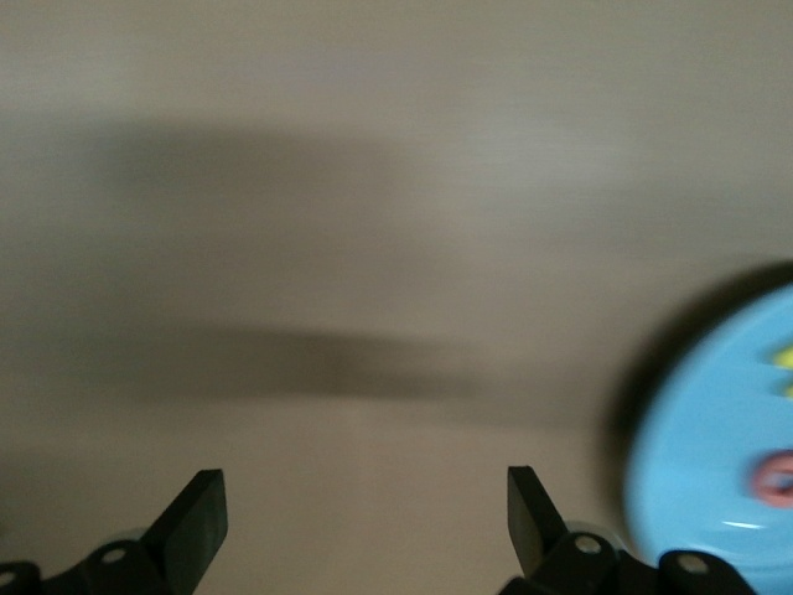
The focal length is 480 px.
Determine if the blue plate located at (713,471) is positioned left of the end effector.
no
how far do I still have to push forward to be even with the blue plate located at (713,471)
around 9.0 centimetres
